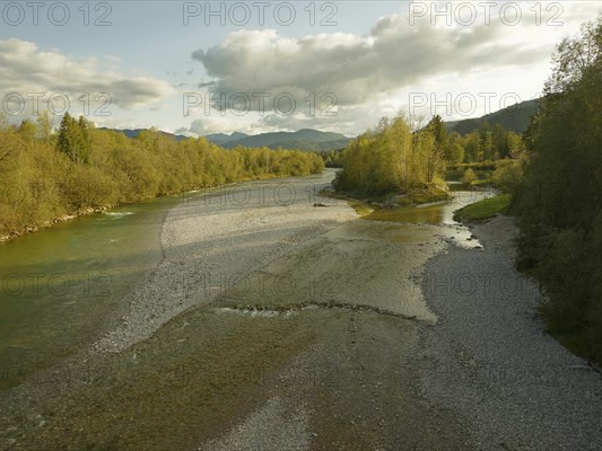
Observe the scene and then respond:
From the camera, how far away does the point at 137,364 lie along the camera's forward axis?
690 inches

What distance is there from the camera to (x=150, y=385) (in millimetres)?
15991

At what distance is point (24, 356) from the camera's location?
18.2 meters

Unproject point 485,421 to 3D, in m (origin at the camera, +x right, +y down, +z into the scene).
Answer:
(6.42, 6.84, 13.59)

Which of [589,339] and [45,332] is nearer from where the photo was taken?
[589,339]

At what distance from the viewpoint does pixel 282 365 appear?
1760 centimetres

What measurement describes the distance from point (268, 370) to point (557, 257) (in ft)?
49.6

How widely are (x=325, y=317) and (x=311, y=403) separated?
8164 mm

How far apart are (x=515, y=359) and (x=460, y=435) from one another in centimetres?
622

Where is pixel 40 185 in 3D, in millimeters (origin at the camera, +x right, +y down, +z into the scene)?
(-34870, -5356, 50871)

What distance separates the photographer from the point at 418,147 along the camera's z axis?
7646 centimetres

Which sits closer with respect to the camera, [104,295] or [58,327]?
[58,327]

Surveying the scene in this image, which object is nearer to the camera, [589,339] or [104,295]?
[589,339]

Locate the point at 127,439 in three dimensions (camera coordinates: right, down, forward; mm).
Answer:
(-5879, 7234, 12920)

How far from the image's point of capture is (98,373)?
16770 mm

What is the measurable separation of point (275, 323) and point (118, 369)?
8.41 metres

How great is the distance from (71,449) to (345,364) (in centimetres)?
1092

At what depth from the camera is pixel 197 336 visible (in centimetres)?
2038

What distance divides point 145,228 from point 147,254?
14605 millimetres

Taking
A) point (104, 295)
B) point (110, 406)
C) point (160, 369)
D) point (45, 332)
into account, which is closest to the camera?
point (110, 406)

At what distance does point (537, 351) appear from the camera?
710 inches

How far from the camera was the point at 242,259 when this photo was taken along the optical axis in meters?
33.7

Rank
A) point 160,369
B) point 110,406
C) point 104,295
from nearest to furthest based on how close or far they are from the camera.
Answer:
point 110,406
point 160,369
point 104,295
